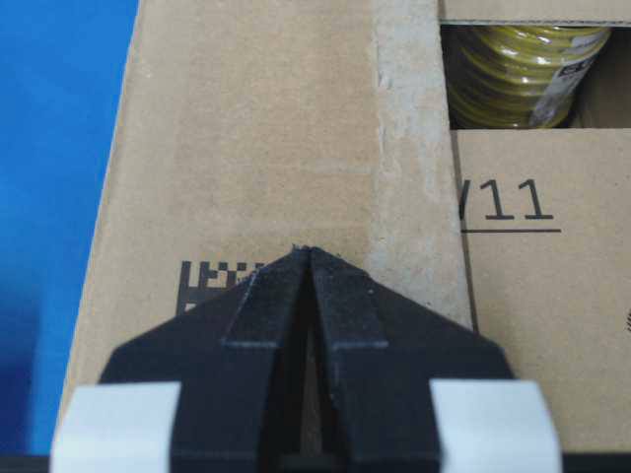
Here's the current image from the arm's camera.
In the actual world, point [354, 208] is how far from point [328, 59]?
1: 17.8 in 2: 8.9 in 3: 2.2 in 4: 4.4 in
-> 3
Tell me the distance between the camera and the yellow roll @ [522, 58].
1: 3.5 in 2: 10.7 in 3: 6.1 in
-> 2
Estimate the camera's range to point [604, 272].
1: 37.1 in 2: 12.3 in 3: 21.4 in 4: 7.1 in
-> 4
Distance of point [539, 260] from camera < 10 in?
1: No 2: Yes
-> 2
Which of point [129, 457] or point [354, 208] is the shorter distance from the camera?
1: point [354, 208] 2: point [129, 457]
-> 2
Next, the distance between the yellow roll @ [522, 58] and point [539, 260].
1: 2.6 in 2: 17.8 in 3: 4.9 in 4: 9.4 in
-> 3
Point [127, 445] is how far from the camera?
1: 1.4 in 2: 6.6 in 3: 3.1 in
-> 3
